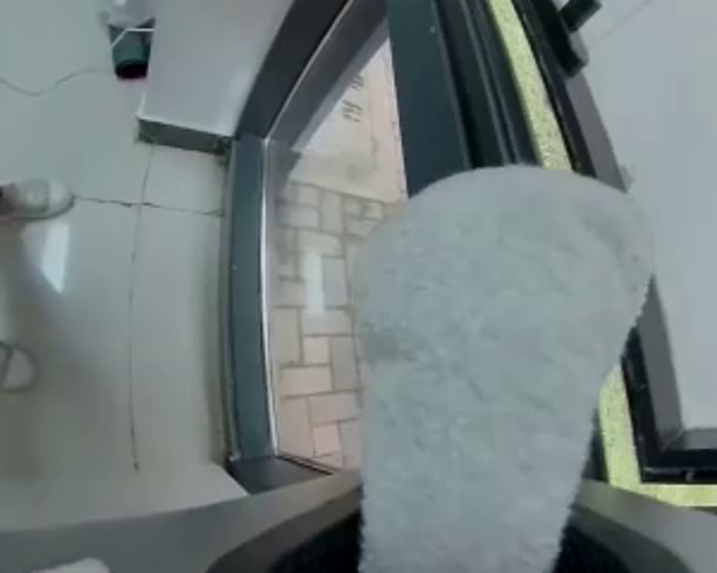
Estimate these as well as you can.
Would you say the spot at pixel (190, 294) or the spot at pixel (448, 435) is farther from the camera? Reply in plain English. Of the spot at pixel (190, 294) and the spot at pixel (448, 435), the more remote from the camera is the spot at pixel (190, 294).
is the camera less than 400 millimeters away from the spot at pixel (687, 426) Yep.
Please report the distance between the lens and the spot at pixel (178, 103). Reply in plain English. Along the camera's viewing axis, the spot at pixel (178, 103) is 883 millimeters out.
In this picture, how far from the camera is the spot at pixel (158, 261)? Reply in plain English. Seen from the camera, the spot at pixel (158, 261) lies at a depth of 942 millimeters.
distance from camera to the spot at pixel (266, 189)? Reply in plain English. From the viewpoint of this photo, the spot at pixel (266, 189) is 1021 millimeters away.
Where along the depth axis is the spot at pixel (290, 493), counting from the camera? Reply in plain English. From where the picture was taken, the spot at pixel (290, 493) is about 85 millimeters away.
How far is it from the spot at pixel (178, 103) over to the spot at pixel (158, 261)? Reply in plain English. The spot at pixel (178, 103) and the spot at pixel (158, 261) are 398 millimeters apart.
